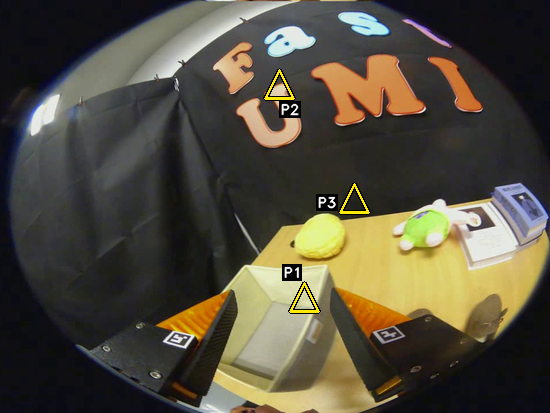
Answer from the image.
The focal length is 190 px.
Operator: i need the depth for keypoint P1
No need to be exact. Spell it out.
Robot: thirty-five centimetres
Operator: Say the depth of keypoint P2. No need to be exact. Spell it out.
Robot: sixty-four centimetres
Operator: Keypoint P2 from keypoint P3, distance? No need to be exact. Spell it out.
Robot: sixty-five centimetres
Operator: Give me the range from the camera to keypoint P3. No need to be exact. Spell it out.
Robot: seventy-five centimetres
